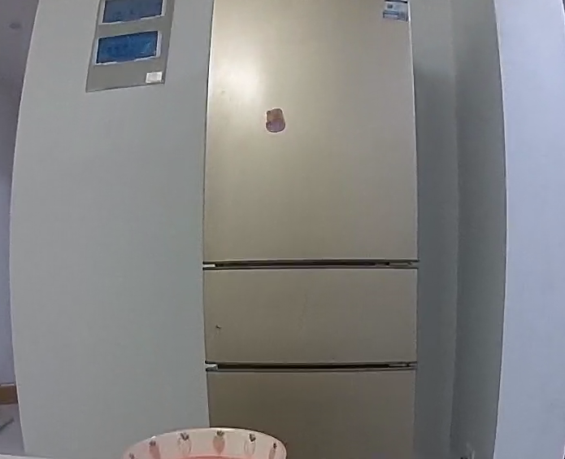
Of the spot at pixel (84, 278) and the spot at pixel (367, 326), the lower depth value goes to the spot at pixel (367, 326).
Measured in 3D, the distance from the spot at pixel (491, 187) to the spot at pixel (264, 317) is 0.76 metres.
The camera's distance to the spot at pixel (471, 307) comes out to 1.50 metres.
